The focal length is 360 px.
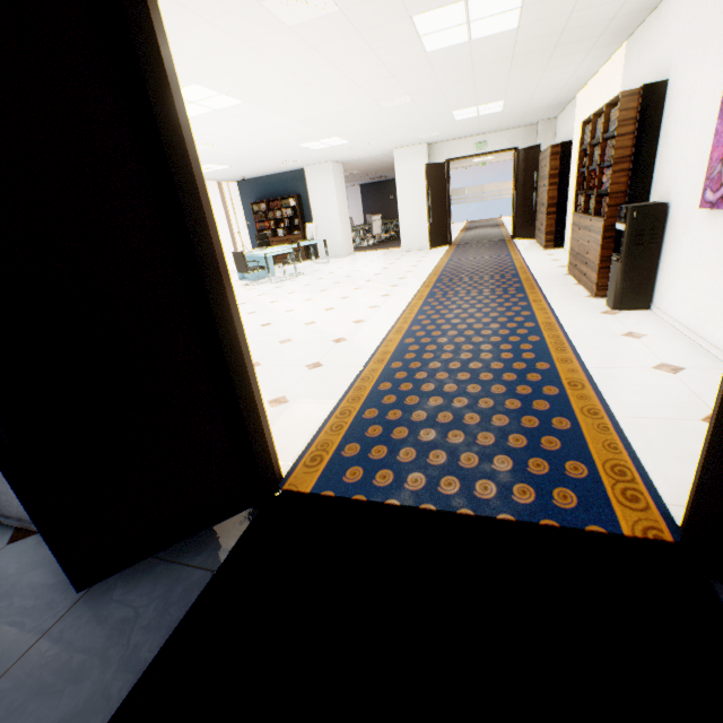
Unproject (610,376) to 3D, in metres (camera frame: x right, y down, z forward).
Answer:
(1.91, 0.12, 2.77)

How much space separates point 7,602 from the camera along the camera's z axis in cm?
162

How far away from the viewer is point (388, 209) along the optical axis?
23.2 m

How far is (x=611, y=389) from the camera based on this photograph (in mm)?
2602

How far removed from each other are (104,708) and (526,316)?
4.49 metres

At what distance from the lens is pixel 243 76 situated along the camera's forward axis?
416cm

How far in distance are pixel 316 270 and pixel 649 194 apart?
7.91m

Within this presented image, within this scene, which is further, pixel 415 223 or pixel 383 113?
pixel 415 223

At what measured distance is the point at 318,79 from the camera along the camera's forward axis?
4.58 m

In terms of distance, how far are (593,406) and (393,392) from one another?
140 centimetres

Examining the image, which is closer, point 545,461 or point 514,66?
point 545,461

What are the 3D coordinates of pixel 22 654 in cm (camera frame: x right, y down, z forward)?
(-131, 113, 140)

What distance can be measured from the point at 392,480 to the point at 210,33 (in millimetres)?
4017

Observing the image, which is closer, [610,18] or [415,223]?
[610,18]

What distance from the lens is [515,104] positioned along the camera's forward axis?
7.39 meters

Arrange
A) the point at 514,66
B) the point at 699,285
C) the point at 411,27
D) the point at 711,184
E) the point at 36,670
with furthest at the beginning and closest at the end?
the point at 514,66 → the point at 411,27 → the point at 699,285 → the point at 711,184 → the point at 36,670

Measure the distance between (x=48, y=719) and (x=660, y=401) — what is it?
11.0 ft

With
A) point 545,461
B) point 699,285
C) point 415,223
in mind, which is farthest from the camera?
point 415,223

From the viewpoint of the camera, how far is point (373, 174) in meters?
17.9

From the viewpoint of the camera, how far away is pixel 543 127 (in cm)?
966

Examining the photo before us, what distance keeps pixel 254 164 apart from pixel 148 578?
10948 mm

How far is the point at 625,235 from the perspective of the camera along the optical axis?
3.80 meters

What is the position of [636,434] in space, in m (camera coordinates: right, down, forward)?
(1.61, 0.43, 2.12)
